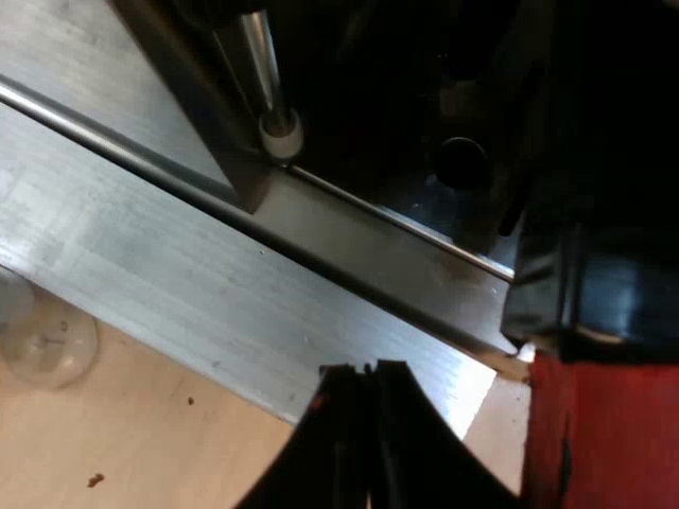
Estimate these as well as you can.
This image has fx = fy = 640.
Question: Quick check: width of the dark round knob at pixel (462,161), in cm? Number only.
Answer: 2.0

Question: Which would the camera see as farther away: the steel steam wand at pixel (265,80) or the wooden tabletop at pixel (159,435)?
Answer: wooden tabletop

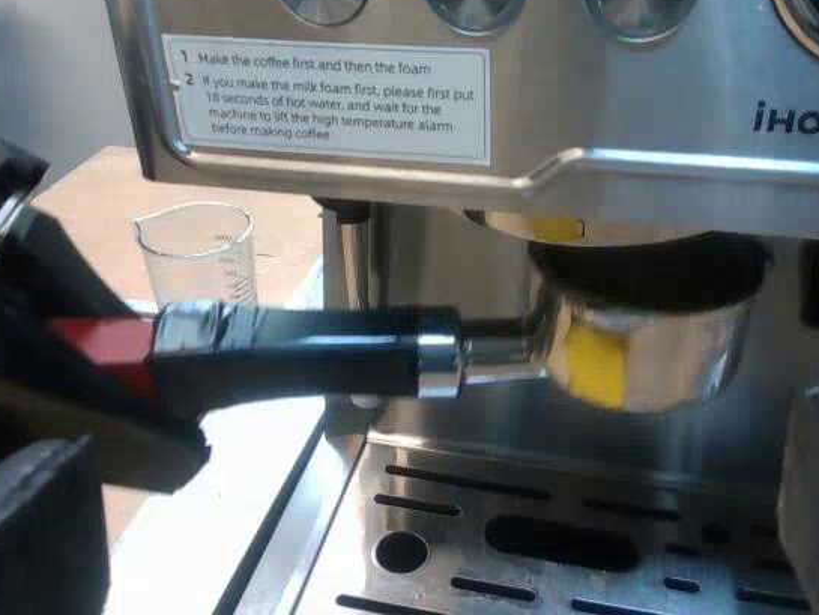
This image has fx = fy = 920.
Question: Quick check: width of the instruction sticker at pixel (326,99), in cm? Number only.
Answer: 2.5

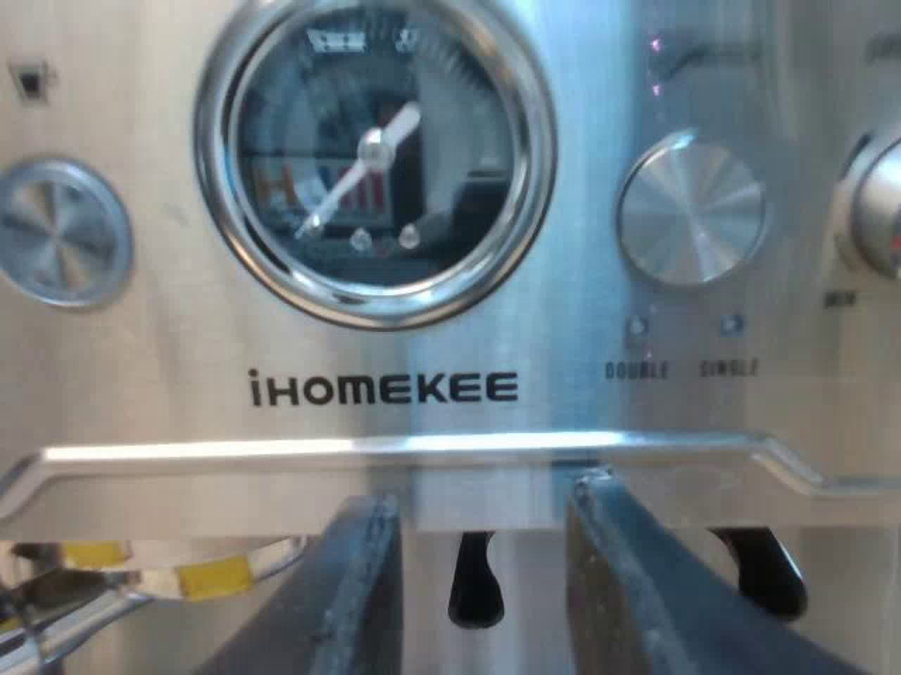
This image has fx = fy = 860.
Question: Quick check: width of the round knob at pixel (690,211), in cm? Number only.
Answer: 2.0

